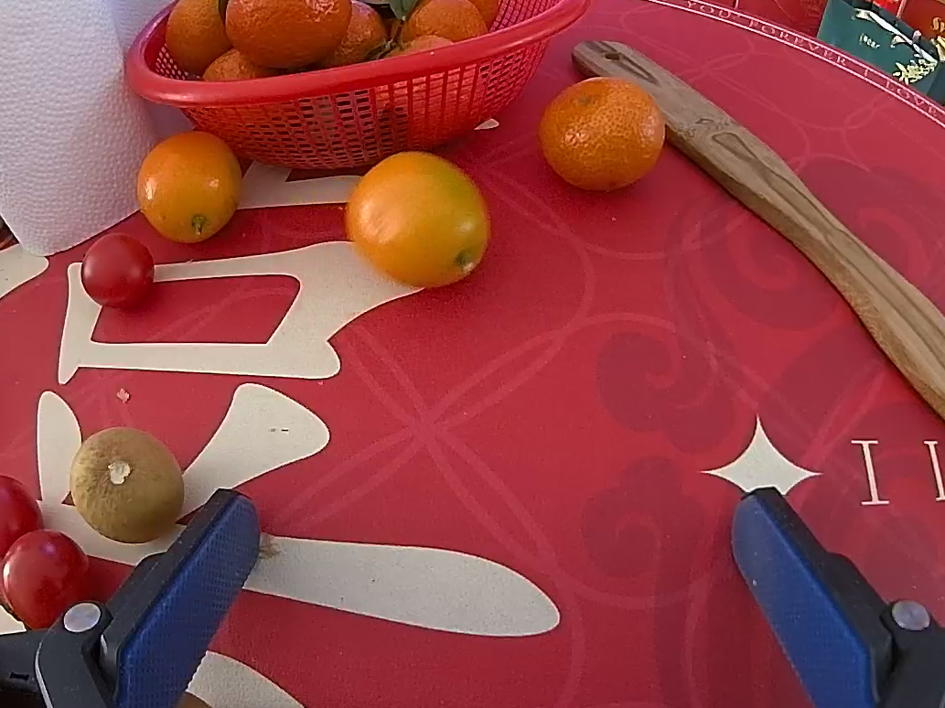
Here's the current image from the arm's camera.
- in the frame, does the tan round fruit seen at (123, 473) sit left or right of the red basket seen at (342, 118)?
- Left.
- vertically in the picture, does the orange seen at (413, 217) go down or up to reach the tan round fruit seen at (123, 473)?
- Down.
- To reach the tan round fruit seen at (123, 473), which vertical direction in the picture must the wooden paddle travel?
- Down.
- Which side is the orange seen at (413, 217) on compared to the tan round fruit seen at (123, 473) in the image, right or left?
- Right.
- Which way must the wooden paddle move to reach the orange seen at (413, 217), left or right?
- Left.
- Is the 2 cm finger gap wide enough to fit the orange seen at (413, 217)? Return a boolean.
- False
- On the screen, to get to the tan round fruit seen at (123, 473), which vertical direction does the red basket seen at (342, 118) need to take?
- Down.
